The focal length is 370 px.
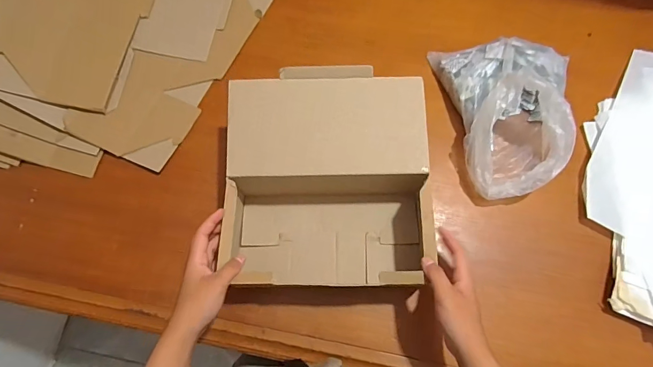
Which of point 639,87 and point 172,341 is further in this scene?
point 639,87

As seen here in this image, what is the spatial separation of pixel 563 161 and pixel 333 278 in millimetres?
366

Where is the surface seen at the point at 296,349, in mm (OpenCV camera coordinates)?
(-42, 232, 519)

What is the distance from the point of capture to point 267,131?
506mm

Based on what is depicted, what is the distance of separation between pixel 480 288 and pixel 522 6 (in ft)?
1.740

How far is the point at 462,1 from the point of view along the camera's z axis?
0.702 meters

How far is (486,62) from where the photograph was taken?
1.923ft

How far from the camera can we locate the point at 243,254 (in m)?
0.549

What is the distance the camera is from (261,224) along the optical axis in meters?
0.566

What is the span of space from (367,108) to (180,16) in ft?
1.378

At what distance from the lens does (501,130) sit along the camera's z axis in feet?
2.000

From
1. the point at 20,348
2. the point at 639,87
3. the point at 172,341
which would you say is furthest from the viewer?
the point at 20,348

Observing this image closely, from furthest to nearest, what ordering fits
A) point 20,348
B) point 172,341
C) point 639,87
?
point 20,348 > point 639,87 > point 172,341

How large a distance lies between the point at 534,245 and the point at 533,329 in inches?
4.65

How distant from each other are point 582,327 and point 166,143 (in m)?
0.679

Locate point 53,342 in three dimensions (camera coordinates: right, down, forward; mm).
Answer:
(-906, 528, 1231)

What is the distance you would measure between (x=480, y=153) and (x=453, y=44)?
25.2 cm

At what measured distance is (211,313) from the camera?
422 millimetres

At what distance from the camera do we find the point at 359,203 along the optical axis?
567 millimetres

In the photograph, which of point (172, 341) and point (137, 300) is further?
point (137, 300)

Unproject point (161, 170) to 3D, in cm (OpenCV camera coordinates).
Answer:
(-26.5, -2.1, 59.7)

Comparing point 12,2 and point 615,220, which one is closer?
point 615,220

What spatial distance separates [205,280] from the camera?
1.407 ft
